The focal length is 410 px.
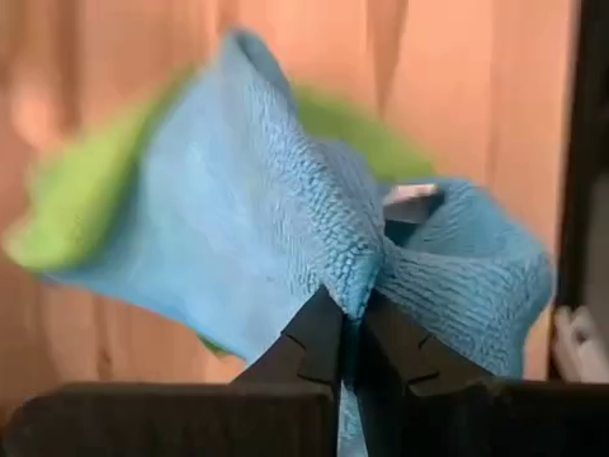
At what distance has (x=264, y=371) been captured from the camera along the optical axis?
0.202 ft

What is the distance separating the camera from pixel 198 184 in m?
0.199

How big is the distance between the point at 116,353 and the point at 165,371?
36 millimetres

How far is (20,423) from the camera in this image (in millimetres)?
35

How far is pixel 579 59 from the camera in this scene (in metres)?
0.267

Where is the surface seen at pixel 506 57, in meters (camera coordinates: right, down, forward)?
(0.133, -0.112, 0.267)

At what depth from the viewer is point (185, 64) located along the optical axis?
0.871 feet

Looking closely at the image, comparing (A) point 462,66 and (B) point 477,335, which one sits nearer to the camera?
(B) point 477,335

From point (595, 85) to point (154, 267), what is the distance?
305 millimetres

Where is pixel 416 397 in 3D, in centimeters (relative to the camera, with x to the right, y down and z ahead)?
(1.6, 2.4, 5.7)

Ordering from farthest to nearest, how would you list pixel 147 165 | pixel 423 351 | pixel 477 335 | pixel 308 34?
pixel 308 34, pixel 147 165, pixel 477 335, pixel 423 351

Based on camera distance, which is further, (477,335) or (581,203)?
(581,203)

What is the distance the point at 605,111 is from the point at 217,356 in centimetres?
31.1

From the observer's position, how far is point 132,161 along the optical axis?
228 mm

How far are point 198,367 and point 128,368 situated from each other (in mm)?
49

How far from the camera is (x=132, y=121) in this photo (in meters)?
0.237

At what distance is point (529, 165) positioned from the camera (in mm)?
274
